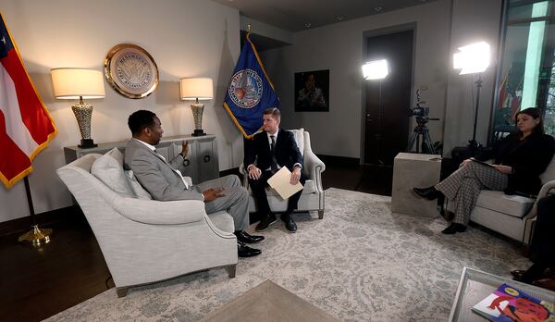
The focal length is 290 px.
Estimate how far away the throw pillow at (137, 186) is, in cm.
169.9
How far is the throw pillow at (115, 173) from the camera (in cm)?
159.5
